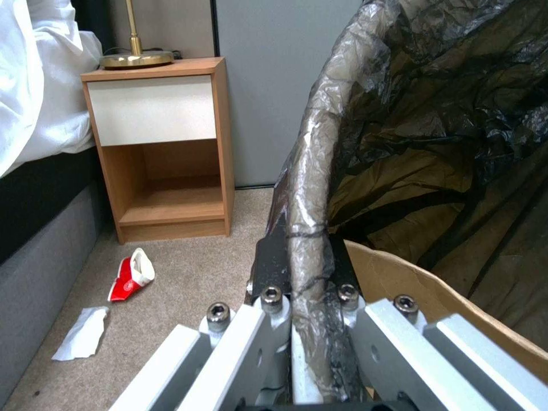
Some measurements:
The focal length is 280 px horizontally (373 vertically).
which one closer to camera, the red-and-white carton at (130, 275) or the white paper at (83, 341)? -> I'd say the white paper.
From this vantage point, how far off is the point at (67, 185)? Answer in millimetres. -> Looks like 706 mm.
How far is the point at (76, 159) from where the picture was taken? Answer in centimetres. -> I'd estimate 75.2 cm.
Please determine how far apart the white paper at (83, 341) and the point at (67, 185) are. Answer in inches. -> Looks like 11.5 in.
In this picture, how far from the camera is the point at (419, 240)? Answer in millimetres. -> The point at (419, 240) sits about 234 mm away.
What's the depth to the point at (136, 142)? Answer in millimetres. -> That's 844 mm.
